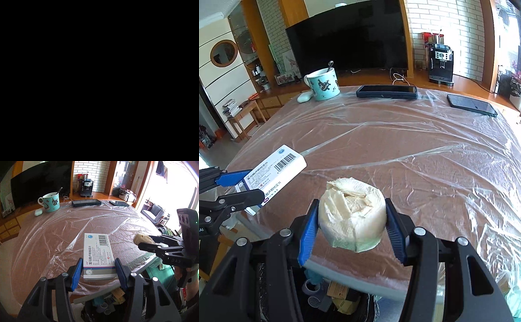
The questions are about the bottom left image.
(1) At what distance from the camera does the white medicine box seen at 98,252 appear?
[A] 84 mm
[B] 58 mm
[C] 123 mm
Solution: [C] 123 mm
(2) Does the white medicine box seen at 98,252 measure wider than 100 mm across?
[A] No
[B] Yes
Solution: [A] No
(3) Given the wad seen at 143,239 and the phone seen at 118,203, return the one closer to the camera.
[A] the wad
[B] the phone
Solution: [A] the wad
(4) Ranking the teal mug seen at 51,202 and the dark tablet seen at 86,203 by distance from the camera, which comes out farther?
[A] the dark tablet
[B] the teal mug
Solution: [A] the dark tablet
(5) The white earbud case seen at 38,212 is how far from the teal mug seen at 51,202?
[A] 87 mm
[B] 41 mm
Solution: [A] 87 mm
